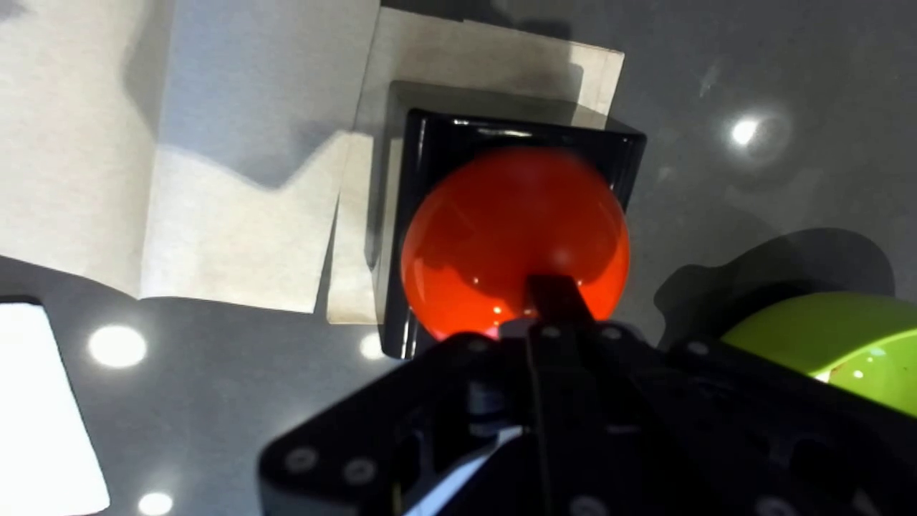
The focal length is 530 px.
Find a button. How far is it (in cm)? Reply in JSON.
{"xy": [501, 229], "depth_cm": 16.9}
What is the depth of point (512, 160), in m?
0.178
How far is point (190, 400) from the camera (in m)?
0.300
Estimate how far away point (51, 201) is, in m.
0.237
